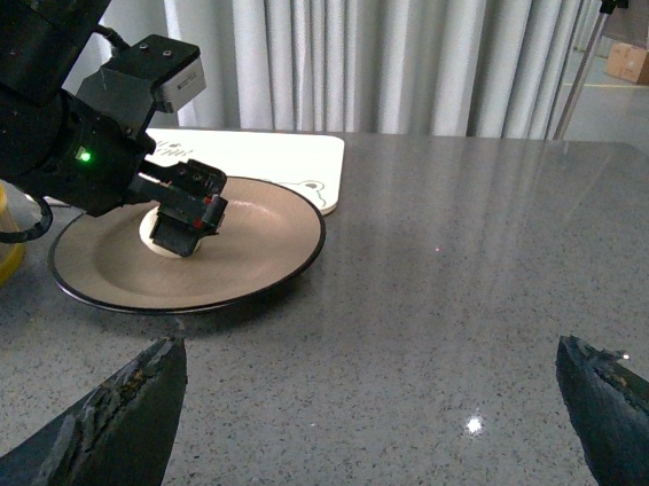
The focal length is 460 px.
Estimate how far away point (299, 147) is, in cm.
70.2
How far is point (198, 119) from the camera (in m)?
0.79
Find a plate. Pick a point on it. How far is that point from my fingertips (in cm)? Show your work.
Where the fingertips would meet: pixel (360, 349), depth ≈ 10.0 cm
Plate: pixel (270, 240), depth ≈ 41.8 cm
Ahead = object depth - fingertip depth = 41.8 - 10.0 = 31.8 cm
Right of the fingertips ≈ -5.8 cm
Down from the fingertips ≈ -2.8 cm
Straight-line distance = √(ahead² + right² + down²) = √(31.8² + (-5.8)² + (-2.8)²) = 32.4 cm
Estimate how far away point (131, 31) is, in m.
0.72
